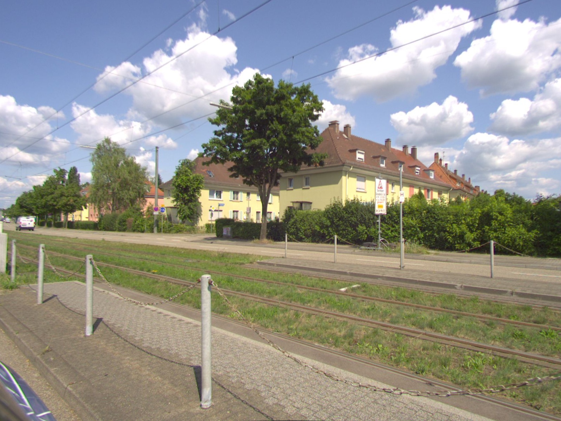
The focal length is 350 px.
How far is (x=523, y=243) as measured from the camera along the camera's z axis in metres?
16.6

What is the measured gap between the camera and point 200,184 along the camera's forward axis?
44298mm

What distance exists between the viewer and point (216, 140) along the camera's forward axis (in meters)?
26.0

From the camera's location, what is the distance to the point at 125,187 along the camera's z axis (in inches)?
2354

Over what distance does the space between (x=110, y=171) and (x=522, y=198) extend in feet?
199

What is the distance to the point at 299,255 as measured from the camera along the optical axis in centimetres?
1863

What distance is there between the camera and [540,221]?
16397 mm

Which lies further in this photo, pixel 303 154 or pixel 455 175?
pixel 455 175

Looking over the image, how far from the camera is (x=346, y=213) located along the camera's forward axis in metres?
23.9

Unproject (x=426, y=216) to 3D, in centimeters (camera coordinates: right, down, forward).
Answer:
(859, 35, 2021)

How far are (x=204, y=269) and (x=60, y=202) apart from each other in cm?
7268

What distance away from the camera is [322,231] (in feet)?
83.2

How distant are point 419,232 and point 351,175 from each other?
12.5 meters

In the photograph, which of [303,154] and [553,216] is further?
[303,154]

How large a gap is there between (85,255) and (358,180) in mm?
23334

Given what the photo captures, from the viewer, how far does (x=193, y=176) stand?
146ft

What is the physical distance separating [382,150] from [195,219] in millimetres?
24540

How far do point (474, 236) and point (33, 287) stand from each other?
739 inches

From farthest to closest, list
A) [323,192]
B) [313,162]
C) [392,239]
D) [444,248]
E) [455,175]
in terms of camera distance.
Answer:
[455,175] > [323,192] > [313,162] > [392,239] > [444,248]

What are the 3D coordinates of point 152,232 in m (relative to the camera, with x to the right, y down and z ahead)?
(-16.44, 2.75, 45.60)

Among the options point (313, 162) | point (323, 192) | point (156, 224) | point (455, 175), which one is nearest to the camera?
point (313, 162)

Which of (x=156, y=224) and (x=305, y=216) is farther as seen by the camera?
(x=156, y=224)

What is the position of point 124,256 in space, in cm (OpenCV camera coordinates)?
(-703, 203, 1610)
